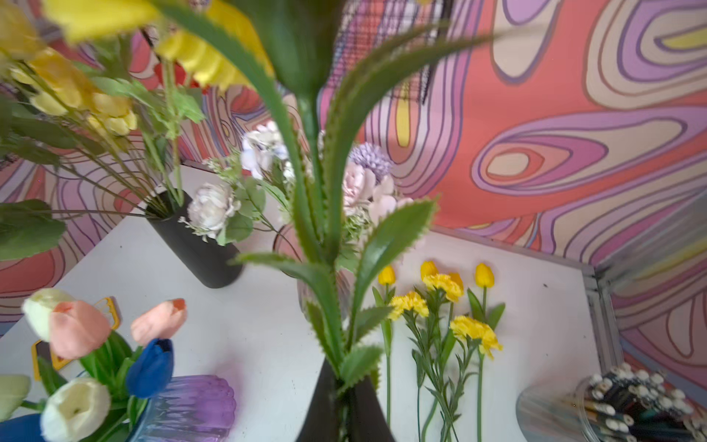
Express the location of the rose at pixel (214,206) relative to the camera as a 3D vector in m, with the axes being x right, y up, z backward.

(-0.149, 0.015, -0.291)

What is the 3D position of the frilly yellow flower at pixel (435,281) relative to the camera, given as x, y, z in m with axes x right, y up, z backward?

(0.178, -0.108, -0.467)

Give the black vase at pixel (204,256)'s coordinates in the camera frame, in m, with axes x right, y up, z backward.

(-0.268, -0.067, -0.485)

